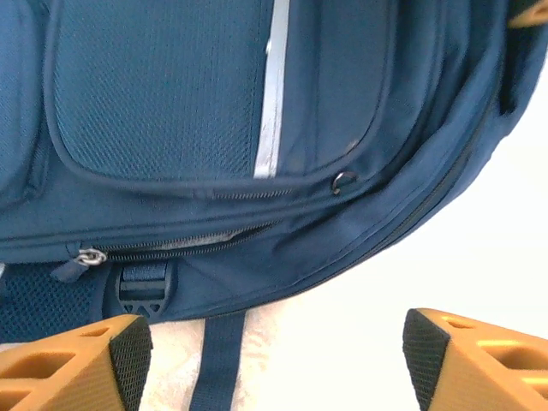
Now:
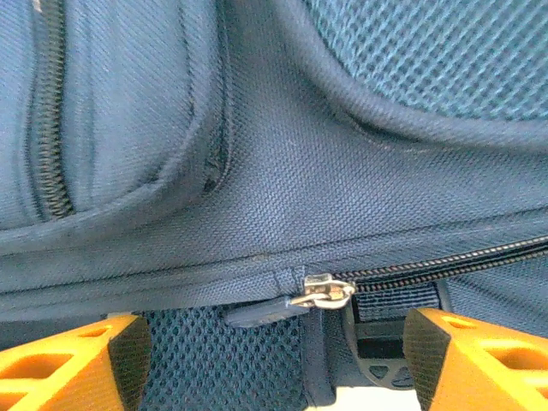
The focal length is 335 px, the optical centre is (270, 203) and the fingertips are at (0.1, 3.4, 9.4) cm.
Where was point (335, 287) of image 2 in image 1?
[92, 253]
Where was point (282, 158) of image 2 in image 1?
[68, 187]
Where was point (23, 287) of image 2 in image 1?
out of view
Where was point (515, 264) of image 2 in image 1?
[209, 254]
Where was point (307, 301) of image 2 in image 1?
[80, 260]
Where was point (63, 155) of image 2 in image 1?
out of view
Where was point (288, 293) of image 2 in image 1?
[74, 256]
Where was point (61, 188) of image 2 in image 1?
out of view
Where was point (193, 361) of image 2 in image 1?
[32, 301]
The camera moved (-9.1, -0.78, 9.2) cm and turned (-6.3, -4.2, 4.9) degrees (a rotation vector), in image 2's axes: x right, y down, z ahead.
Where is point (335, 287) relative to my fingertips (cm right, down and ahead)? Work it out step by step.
Same point in image 1: (92, 253)
Lens distortion: small
Corrected for the turn = (92, 253) rotated by (6.3, 4.2, -4.9) degrees = (127, 228)
Shift in x = 127 - 335 = -208 px
Pixels from centre = 127 - 270 = -143 px
Depth = (focal length × move right - pixels from centre × move ahead) / shift = (335 × (-9.1) - (-143) × 9.2) / (-208) = (-3048.5 - (-1315.6)) / (-208) = -1732.9 / (-208) = 8.3 cm
Right of the camera = (x - centre x) × depth / focal length = (335 - 270) × 8.3 / 335 = 1.6 cm
Down from the camera = (y - centre y) × depth / focal length = (287 - 203) × 8.3 / 335 = 2.1 cm
Offset = (right, down, depth) - fingertips = (1.6, 2.1, 8.3) - (0.1, 3.4, 9.4) = (1.5, -1.3, -1.1) cm
Between the fingers? maybe
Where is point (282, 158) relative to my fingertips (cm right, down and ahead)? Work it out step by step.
Same point in image 1: (68, 187)
Lens distortion: small
Corrected for the turn = (68, 187) rotated by (6.3, 4.2, -4.9) degrees = (96, 167)
Shift in x = 96 - 282 = -186 px
Pixels from centre = 96 - 270 = -174 px
Depth = (focal length × move right - pixels from centre × move ahead) / shift = (335 × (-9.1) - (-174) × 9.2) / (-186) = (-3048.5 - (-1600.8)) / (-186) = -1447.7 / (-186) = 7.8 cm
Right of the camera = (x - centre x) × depth / focal length = (282 - 270) × 7.8 / 335 = 0.3 cm
Down from the camera = (y - centre y) × depth / focal length = (158 - 203) × 7.8 / 335 = -1.0 cm
Offset = (right, down, depth) - fingertips = (0.3, -1.0, 7.8) - (0.1, 3.4, 9.4) = (0.2, -4.4, -1.6) cm
Between the fingers? no
